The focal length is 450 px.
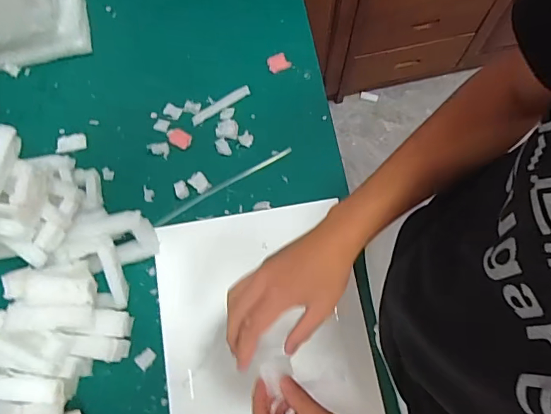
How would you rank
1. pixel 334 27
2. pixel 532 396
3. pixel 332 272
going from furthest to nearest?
pixel 334 27 → pixel 332 272 → pixel 532 396

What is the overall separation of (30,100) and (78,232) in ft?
0.99

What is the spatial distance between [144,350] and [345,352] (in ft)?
0.97

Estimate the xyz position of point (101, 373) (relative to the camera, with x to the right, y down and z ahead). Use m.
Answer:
(-0.248, 0.237, 0.636)

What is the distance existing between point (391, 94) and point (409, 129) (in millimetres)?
140

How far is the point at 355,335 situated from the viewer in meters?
0.68

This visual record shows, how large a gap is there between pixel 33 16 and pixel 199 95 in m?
0.27

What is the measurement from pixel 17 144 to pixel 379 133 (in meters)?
1.21

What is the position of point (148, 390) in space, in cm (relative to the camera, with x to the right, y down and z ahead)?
(-18.2, 26.3, 63.9)

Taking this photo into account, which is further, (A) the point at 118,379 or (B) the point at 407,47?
(B) the point at 407,47

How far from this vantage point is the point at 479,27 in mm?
1338

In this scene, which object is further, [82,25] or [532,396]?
[82,25]

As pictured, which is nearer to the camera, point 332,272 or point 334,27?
point 332,272

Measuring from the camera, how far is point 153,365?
650 mm

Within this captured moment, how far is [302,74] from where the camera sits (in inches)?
31.42

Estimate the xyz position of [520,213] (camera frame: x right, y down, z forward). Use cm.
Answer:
(14.2, 0.4, 26.4)

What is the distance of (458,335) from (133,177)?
55.9 centimetres

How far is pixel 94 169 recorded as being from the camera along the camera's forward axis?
71.2 cm

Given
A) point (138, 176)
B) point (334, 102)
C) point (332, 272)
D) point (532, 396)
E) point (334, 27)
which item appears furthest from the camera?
point (334, 102)

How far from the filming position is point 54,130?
29.92 inches

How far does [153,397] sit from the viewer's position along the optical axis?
25.11 inches

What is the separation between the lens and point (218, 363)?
0.65 meters

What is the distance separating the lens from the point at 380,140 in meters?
1.53
